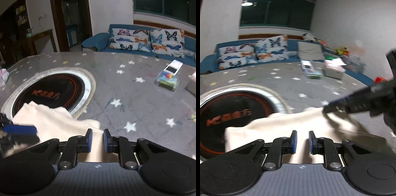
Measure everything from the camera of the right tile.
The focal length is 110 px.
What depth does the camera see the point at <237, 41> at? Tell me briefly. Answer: The distance from the camera to the point at <237, 41> is 1528 millimetres.
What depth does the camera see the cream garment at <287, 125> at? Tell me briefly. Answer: The distance from the camera to the cream garment at <287, 125> is 203 millimetres.
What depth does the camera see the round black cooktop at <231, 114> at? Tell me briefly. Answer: The distance from the camera to the round black cooktop at <231, 114> is 230 millimetres.
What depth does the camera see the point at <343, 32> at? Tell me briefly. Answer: The distance from the camera to the point at <343, 32> is 2101 millimetres.
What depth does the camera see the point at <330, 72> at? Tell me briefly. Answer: The distance from the camera to the point at <330, 72> is 498 millimetres.
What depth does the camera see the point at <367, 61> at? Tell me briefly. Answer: The distance from the camera to the point at <367, 61> is 1843 millimetres.
